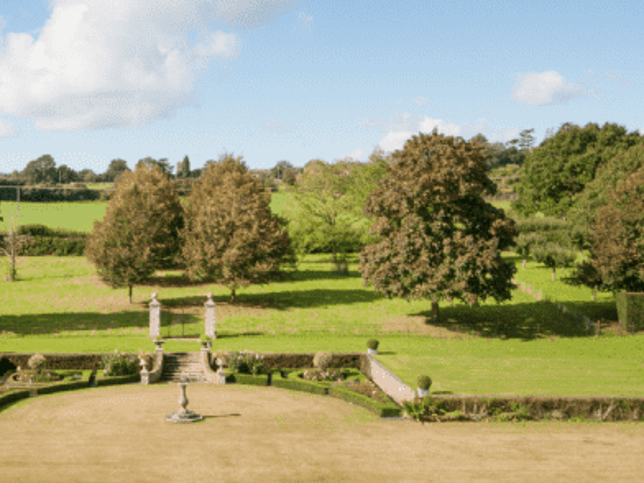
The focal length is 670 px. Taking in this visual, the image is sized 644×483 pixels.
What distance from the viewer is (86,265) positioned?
70.4 metres

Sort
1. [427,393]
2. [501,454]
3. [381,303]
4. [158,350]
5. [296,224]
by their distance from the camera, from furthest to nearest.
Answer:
[296,224] > [381,303] > [158,350] > [427,393] > [501,454]

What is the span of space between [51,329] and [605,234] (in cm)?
4043

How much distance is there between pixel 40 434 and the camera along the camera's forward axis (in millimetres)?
25481

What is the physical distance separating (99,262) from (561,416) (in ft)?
129

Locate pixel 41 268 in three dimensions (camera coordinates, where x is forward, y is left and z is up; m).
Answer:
(68.25, 29.70, -2.91)

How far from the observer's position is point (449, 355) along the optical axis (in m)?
42.5

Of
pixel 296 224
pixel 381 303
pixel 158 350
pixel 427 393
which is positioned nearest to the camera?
pixel 427 393

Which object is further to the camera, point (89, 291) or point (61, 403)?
point (89, 291)

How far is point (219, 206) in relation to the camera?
5869 centimetres

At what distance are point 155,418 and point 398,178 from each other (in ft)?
93.2

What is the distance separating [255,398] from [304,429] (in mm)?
6218

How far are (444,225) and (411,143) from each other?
260 inches

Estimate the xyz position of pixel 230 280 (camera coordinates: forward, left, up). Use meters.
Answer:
(56.02, 7.72, -3.25)

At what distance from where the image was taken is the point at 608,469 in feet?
78.0

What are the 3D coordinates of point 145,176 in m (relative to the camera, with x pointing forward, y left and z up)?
(67.18, 18.14, 6.66)

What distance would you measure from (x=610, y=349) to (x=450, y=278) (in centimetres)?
1075

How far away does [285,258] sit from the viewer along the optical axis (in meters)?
65.3

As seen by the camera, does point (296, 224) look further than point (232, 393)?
Yes

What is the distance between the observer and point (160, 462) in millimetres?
22419

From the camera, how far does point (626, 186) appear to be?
5023 cm

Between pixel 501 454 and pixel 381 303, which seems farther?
pixel 381 303

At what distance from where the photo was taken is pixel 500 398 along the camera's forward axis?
30.0 metres
